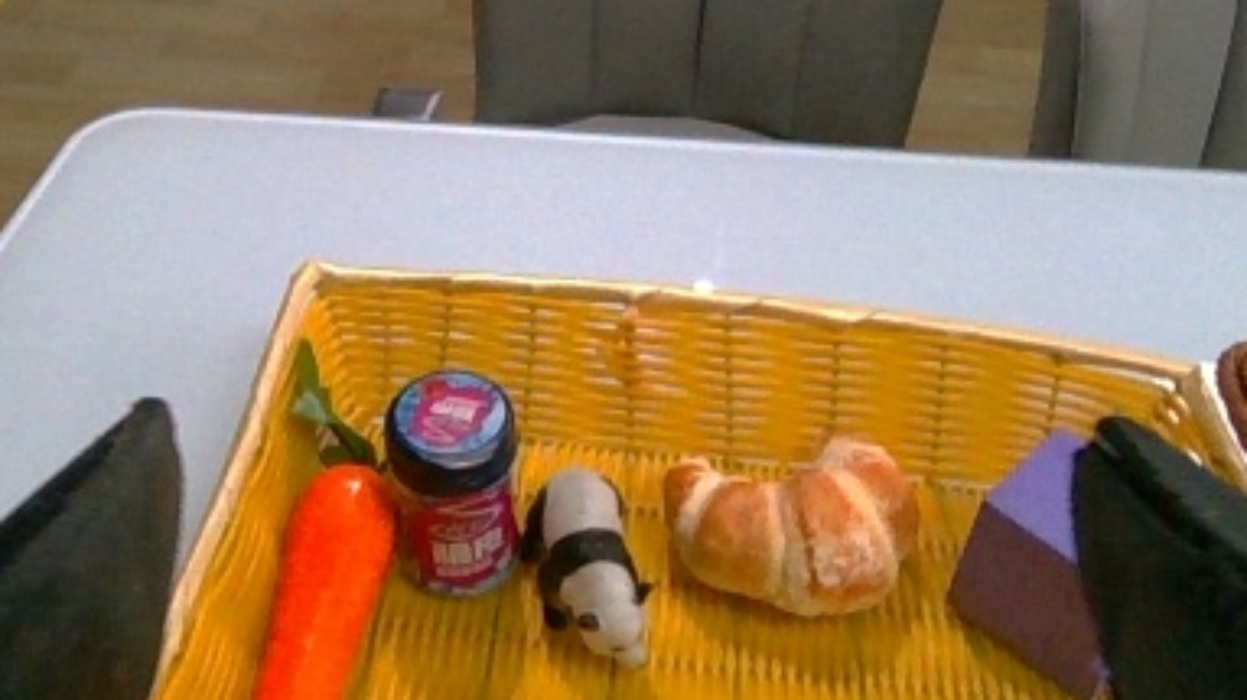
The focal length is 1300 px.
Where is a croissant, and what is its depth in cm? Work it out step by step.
Pixel: (818, 538)
Opposite edges: (676, 547), (915, 515)
Size in pixels = sqrt((915 - 676)**2 + (547 - 515)**2) = 241 px
Real size ~ 9.0 cm
Distance = focal length * real size / size in pixels = 1300 * 9.0 / 241 = 48.5 cm
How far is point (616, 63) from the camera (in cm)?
113.2
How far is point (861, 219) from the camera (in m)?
0.76
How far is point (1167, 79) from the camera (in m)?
1.00
